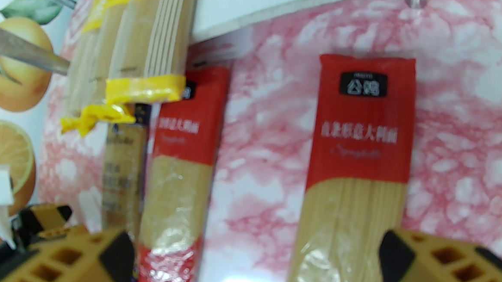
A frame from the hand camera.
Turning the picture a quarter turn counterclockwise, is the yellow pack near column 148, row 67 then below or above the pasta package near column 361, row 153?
Below
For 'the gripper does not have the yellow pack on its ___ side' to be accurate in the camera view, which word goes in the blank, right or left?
Right
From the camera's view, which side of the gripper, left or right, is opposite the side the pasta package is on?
Left
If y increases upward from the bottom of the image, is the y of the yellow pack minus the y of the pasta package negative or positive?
Positive
